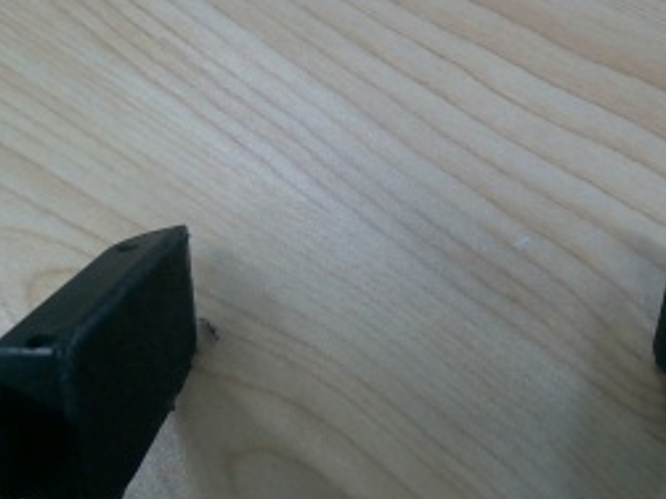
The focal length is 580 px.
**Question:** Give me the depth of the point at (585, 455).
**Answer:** roughly 3.8 in

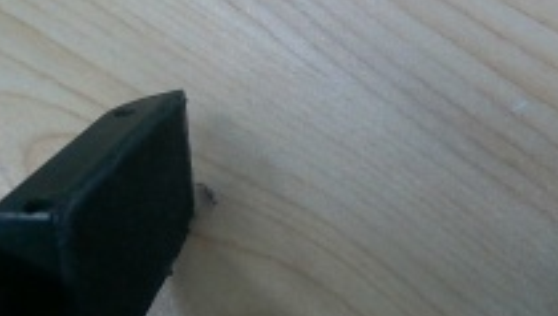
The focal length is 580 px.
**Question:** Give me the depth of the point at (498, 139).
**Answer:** roughly 4.1 in

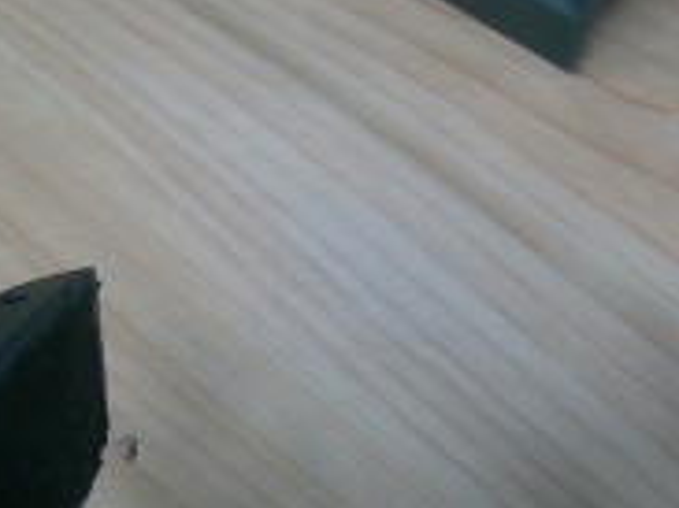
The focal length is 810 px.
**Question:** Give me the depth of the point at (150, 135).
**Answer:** roughly 6.4 in

